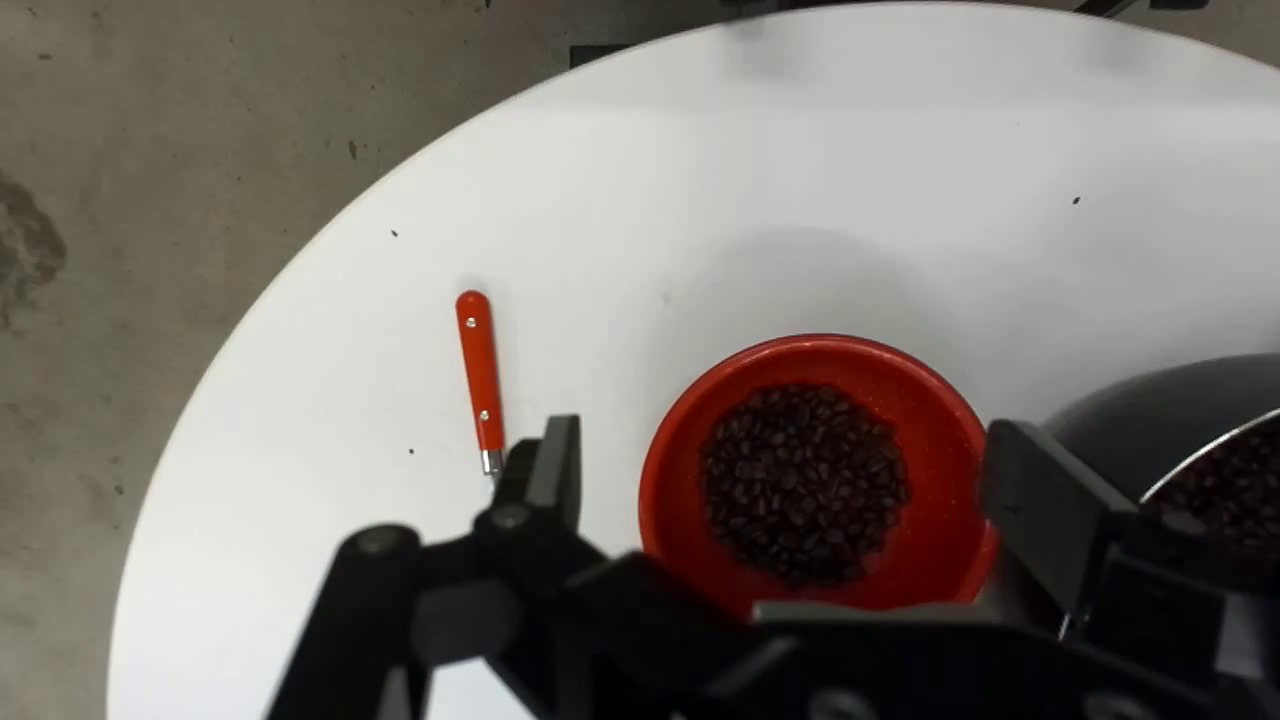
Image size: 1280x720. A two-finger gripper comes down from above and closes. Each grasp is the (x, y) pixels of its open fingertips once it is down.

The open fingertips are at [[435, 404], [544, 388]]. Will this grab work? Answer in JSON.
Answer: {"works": true}

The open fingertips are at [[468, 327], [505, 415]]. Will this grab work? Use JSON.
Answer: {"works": false, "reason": "too_narrow"}

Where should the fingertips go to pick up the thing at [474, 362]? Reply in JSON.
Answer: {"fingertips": [[454, 382], [520, 376]]}

